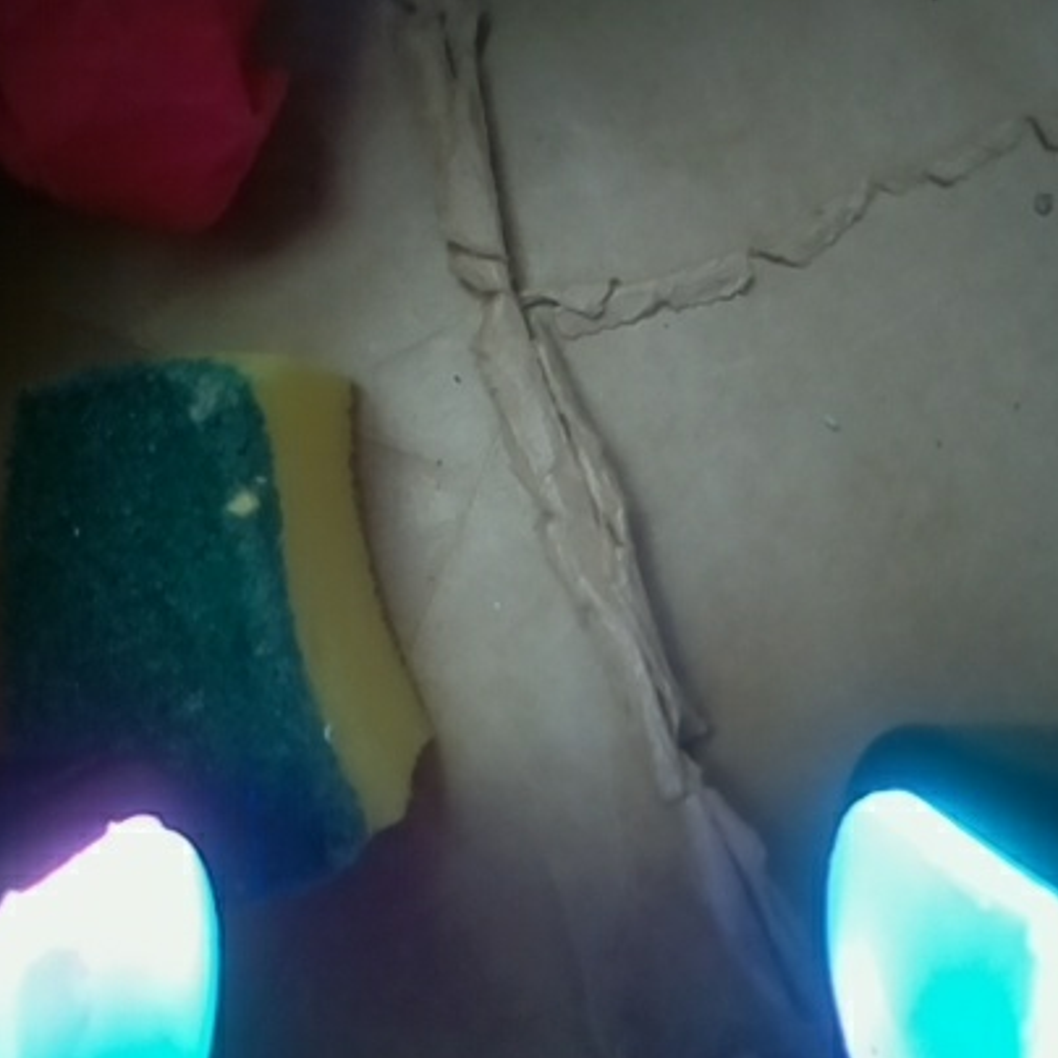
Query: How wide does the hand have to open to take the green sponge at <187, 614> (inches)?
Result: about 1.5in
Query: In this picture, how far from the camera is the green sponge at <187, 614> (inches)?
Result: about 3.1in
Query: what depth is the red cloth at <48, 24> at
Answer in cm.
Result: about 6.9cm
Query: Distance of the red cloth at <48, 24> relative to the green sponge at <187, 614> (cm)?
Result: about 5.2cm
